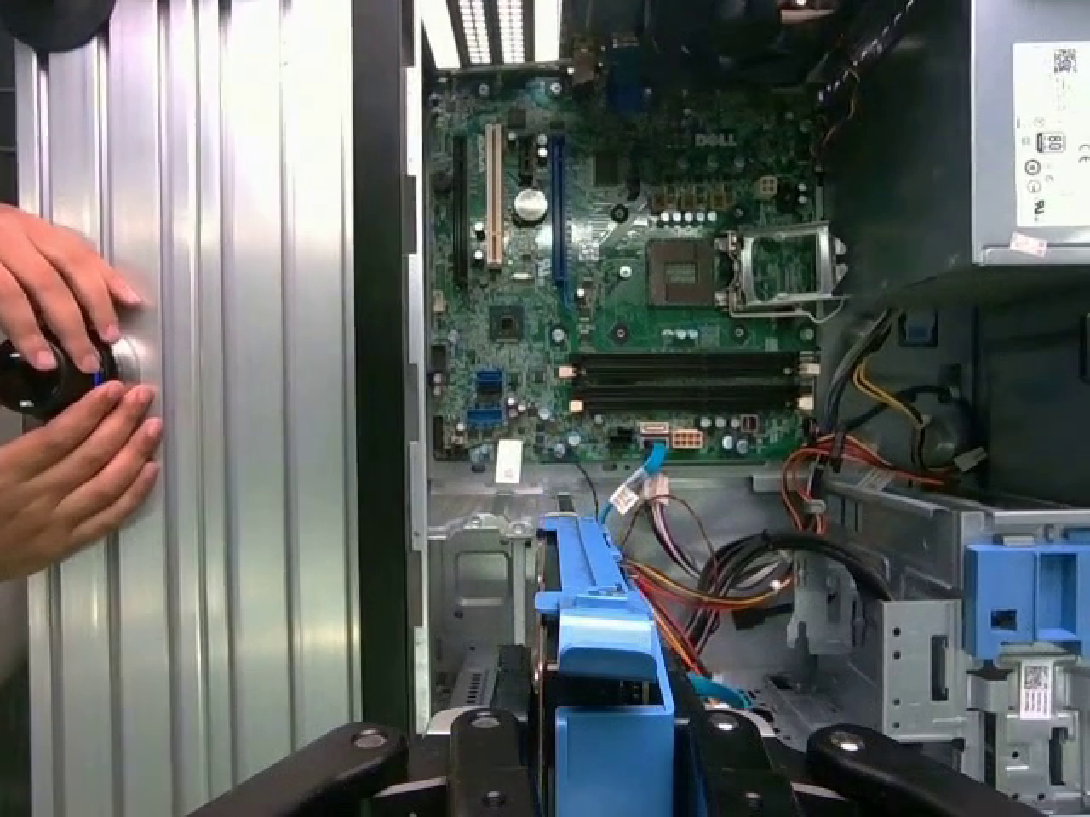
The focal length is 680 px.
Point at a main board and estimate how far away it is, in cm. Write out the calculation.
Position in the image: (591, 208)
Opposite edges: (625, 92), (625, 460)
Apparent span = 460 - 92 = 368 px
Actual span ≈ 22.9 cm
Depth = focal length * actual span / apparent span = 680 * 22.9 / 368 = 42.3 cm
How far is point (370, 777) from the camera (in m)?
0.096
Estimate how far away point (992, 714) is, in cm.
28.4
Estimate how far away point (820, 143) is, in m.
0.422
